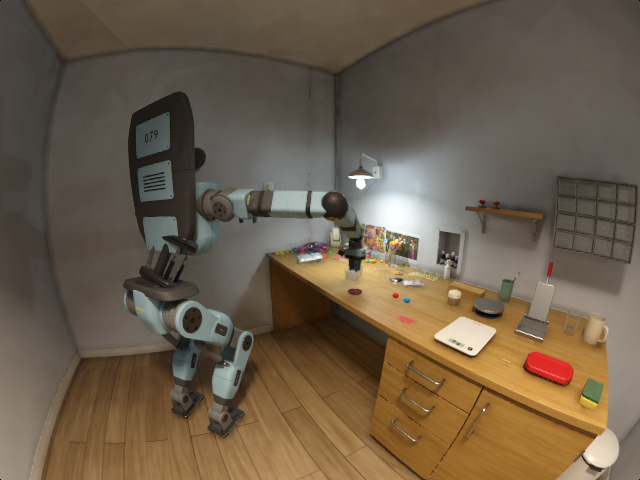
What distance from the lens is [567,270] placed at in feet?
2.245

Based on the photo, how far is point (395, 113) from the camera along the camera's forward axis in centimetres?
151.6

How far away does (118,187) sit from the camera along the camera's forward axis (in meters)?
1.277

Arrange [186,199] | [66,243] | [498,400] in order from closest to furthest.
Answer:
[498,400], [186,199], [66,243]

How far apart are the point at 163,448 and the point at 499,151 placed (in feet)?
7.713

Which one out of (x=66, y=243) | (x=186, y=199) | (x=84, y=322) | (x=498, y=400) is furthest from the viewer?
(x=84, y=322)

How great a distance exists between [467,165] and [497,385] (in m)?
1.119

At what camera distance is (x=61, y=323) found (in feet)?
3.298

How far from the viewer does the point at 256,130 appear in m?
1.760

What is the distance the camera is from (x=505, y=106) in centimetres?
84.9

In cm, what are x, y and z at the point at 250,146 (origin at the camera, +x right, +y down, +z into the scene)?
(-55.3, -74.3, 176.1)

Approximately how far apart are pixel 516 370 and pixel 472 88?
1379 mm

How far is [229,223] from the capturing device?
1779 millimetres

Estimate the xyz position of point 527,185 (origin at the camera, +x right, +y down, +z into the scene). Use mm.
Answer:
(1011, -266, 844)

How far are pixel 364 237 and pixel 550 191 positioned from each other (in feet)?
4.707

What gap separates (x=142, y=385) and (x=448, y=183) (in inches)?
95.22

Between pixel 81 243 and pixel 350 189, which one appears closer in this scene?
pixel 81 243

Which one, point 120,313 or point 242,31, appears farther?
point 120,313

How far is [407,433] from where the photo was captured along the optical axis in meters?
0.725

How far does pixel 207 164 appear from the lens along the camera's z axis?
1613 millimetres

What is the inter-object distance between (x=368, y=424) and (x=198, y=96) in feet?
8.182

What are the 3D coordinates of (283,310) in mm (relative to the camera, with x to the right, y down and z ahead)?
(-334, 644, 2119)

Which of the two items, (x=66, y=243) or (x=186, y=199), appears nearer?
(x=186, y=199)
